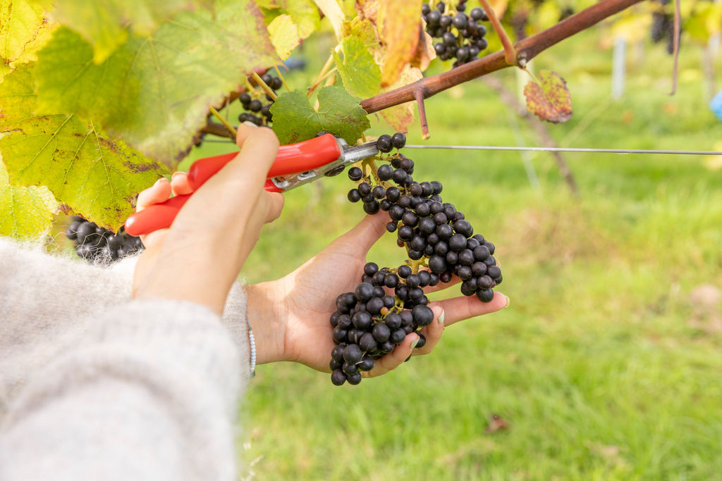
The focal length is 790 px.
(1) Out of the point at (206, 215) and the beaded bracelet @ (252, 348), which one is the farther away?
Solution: It would be the beaded bracelet @ (252, 348).
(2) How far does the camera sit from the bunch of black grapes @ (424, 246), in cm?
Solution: I'd say 57.9cm.
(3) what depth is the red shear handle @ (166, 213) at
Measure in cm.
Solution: About 51.6cm.
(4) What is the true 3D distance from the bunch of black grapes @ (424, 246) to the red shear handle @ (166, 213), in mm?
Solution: That's roughly 186mm.
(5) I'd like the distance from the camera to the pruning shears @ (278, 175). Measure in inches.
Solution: 21.3in.
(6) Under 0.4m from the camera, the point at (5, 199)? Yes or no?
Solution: No
